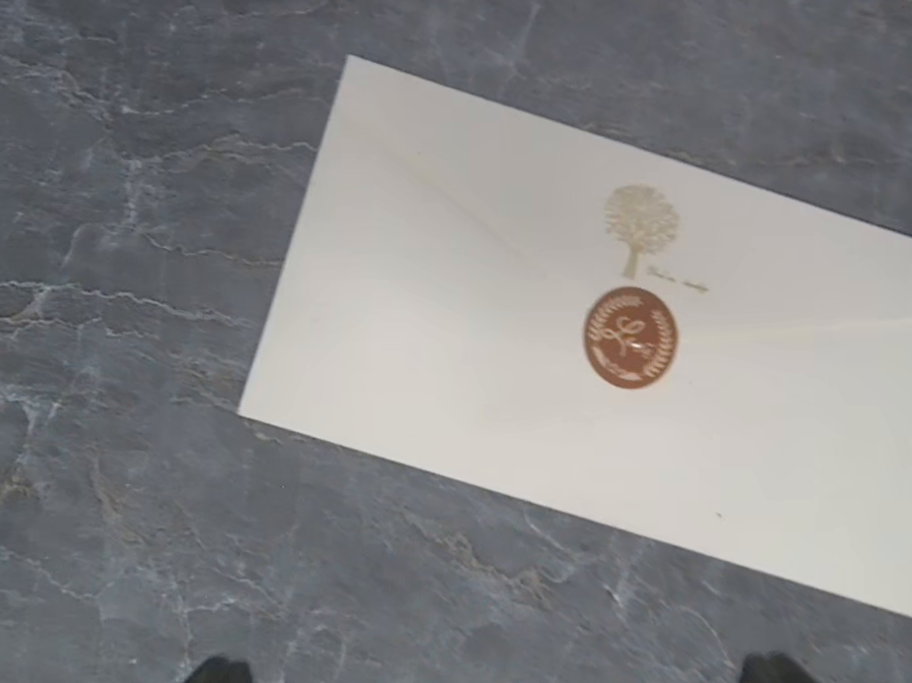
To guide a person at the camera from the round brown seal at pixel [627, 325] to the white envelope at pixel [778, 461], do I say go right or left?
right

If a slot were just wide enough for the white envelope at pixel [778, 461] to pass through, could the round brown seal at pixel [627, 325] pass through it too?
yes

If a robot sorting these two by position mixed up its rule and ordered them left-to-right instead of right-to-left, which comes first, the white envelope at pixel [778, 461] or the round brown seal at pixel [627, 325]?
the round brown seal

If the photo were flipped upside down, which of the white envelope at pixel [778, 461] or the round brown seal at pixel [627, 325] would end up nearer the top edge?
the white envelope

